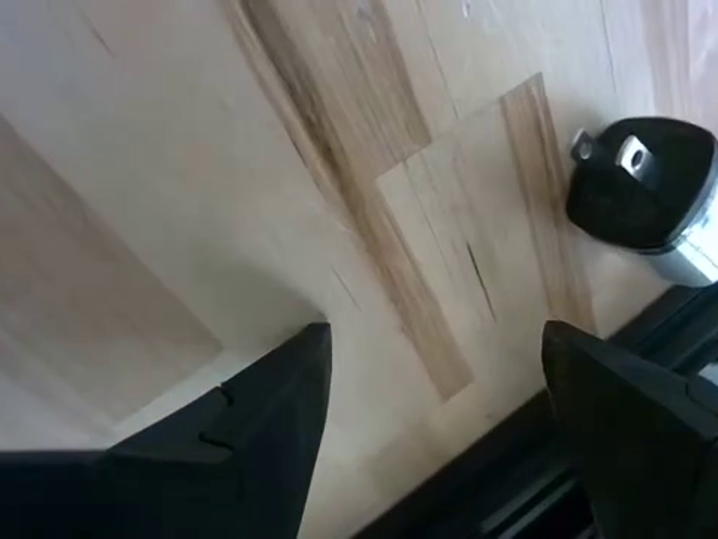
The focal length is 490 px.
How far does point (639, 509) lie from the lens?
0.227ft

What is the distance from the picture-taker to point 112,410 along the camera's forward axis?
97 mm

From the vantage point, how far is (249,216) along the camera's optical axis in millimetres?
90

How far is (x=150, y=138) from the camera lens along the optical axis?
0.257 feet

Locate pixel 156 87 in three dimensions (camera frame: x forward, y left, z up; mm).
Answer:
(75, 30, 27)

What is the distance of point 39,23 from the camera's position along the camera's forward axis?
0.221 ft

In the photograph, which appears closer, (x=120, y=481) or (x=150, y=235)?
(x=120, y=481)

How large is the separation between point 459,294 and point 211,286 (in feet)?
0.190

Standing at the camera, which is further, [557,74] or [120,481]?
[557,74]

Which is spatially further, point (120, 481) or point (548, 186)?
point (548, 186)

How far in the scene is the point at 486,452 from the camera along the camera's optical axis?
14.6 cm

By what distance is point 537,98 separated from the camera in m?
0.102

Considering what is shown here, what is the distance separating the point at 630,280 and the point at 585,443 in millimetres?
80

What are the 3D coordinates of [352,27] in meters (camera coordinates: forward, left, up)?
(0.082, 0.001, 0.041)

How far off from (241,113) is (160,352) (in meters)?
0.047

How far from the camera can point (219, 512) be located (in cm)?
5.6

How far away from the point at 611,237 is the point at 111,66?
99mm

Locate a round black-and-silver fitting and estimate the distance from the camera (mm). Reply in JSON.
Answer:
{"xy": [660, 198], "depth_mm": 95}
